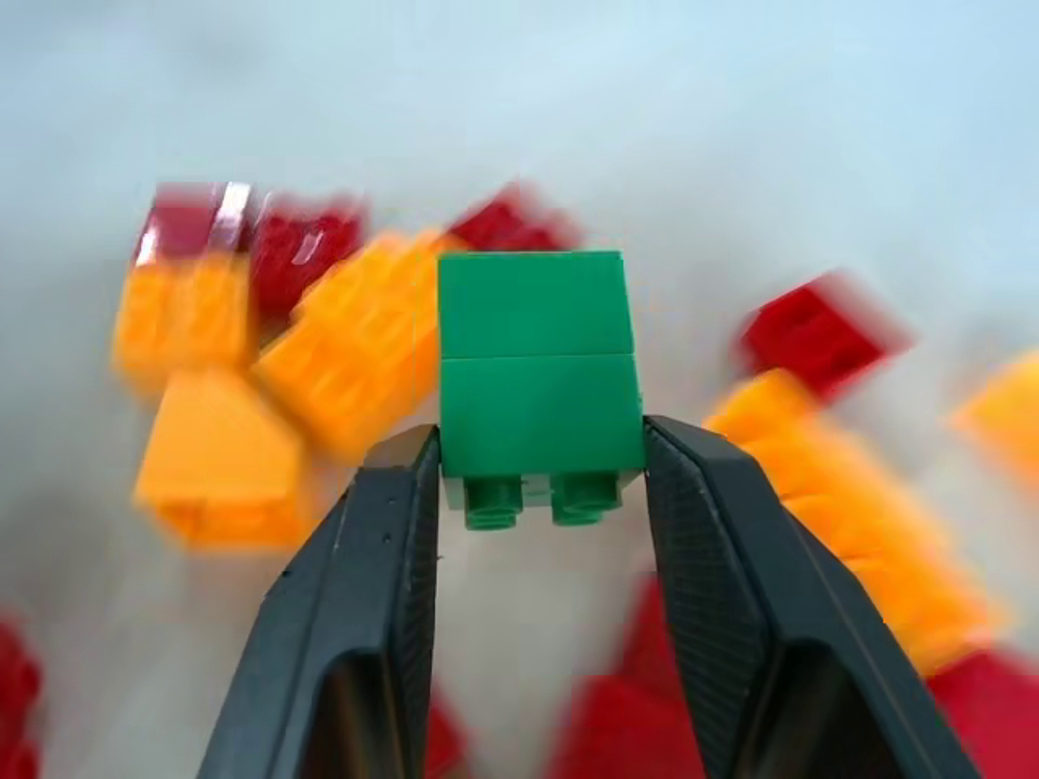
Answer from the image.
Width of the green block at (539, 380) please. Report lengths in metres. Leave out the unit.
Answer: 0.031
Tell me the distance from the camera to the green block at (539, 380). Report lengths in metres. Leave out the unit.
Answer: 0.099
